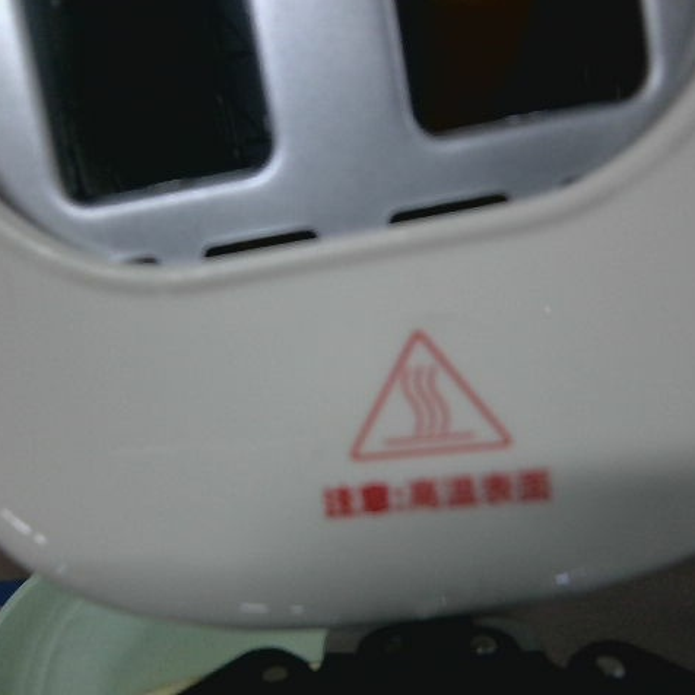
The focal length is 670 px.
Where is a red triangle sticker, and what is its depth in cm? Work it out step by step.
Location: (428, 413)
Opposite edges: (422, 331), (432, 455)
Apparent size = sqrt((432 - 422)**2 + (455 - 331)**2) = 124 px
Physical size ~ 1.4 cm
Depth = focal length * physical size / apparent size = 670 * 1.4 / 124 = 7.6 cm
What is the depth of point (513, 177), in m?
0.076
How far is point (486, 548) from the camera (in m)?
0.079
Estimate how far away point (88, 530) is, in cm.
8.3
